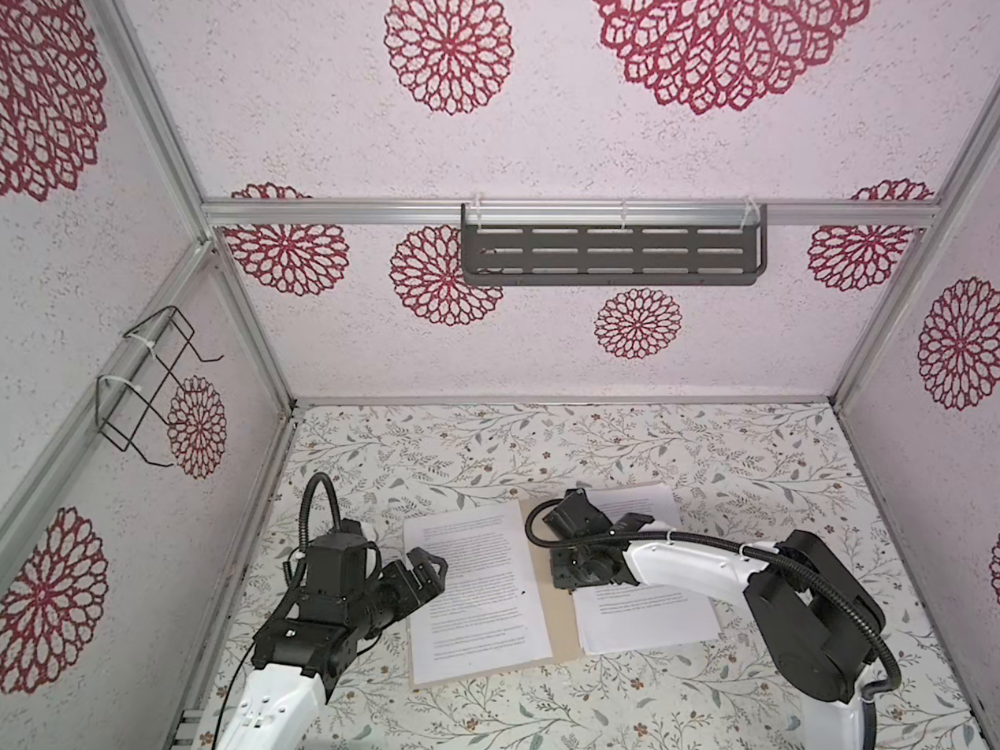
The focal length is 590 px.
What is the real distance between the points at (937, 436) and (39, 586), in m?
1.293
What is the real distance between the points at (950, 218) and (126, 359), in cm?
124.0
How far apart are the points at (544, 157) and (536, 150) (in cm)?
1.8
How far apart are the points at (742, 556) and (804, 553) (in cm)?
5.6
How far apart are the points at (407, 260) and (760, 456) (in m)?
0.760
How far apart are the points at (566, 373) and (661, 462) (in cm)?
27.8
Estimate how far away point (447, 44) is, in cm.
78.4
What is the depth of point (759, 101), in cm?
84.1
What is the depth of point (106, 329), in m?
0.763
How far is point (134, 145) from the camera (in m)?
0.834
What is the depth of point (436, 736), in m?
0.820
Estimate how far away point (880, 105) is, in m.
0.845
